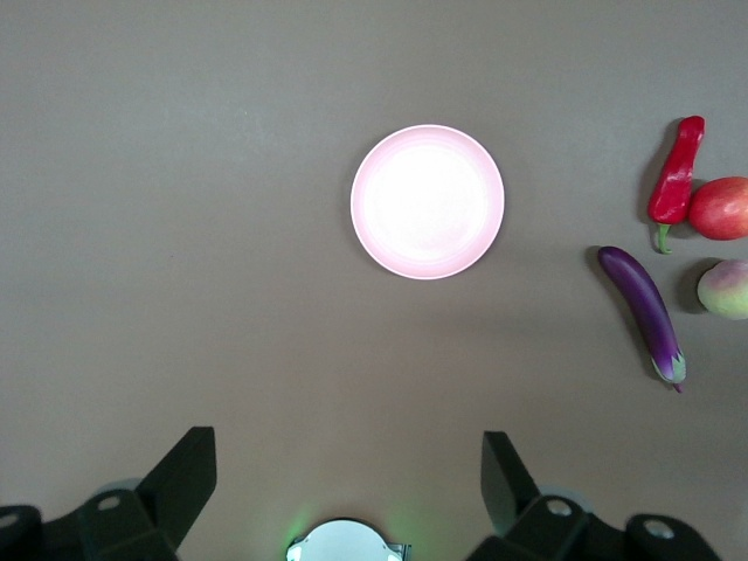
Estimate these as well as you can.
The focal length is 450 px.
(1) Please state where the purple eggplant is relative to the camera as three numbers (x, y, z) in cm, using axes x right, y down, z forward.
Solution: (32.6, -1.5, 58.9)
